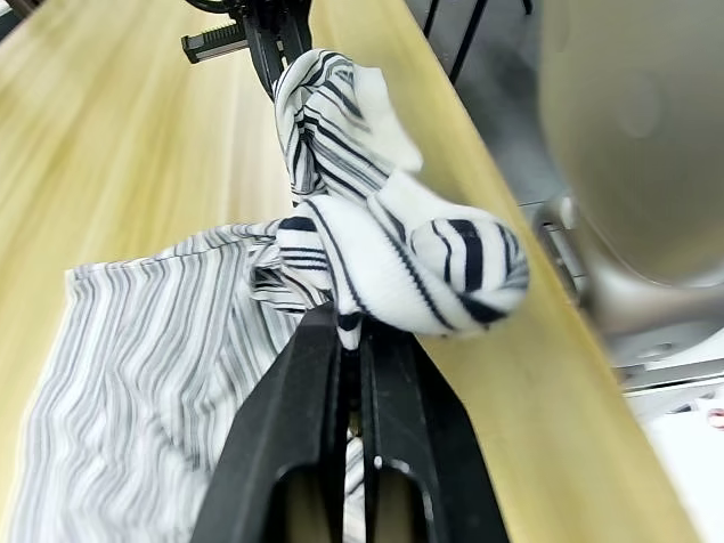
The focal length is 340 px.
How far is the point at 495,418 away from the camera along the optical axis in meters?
0.18

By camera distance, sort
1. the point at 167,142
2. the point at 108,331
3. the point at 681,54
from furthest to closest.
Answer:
the point at 167,142 > the point at 108,331 > the point at 681,54

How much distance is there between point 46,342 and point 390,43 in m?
0.47

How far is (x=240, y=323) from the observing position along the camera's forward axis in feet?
0.81

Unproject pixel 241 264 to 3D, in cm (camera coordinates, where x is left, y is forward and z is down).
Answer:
(9.7, 27.7, -0.6)

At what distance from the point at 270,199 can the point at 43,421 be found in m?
0.25

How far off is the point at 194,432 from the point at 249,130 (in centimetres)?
33.1

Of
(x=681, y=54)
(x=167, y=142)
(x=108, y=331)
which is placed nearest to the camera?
(x=681, y=54)

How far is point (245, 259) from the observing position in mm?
278

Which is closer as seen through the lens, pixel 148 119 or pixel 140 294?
pixel 140 294

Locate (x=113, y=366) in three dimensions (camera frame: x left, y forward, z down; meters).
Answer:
(0.190, 0.262, 0.073)

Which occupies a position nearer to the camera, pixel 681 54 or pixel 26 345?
pixel 681 54

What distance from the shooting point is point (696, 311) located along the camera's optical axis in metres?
0.19

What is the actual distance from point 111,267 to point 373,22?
0.43m

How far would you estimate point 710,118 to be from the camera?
0.355ft

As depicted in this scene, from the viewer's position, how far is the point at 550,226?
24.0cm

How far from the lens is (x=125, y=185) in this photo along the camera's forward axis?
0.41 m

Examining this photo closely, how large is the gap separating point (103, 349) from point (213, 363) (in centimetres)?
11.0

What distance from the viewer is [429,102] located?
34.2 cm

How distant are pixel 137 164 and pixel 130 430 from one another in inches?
13.04

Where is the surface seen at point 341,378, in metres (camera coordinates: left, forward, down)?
(0.004, 0.063, 0.020)

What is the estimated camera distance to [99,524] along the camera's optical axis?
0.651 feet

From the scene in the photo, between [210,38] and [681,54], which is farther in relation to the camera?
[210,38]
